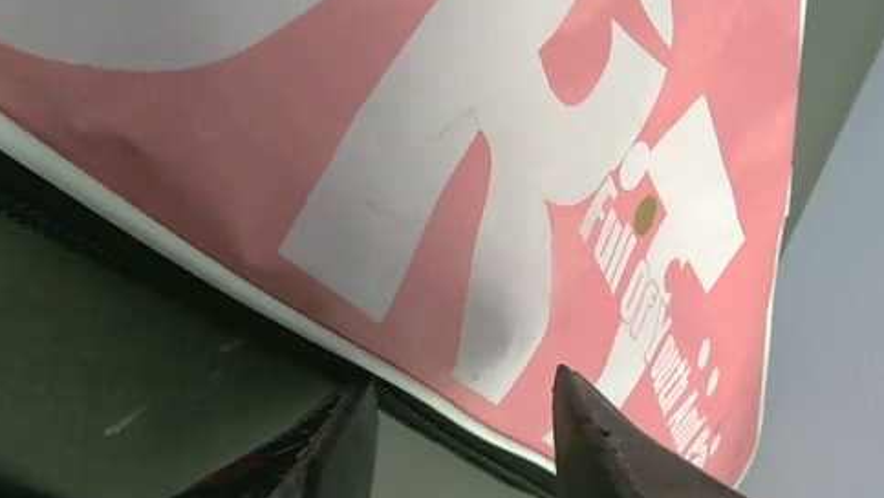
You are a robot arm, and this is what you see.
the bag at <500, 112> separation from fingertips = 2.2 inches
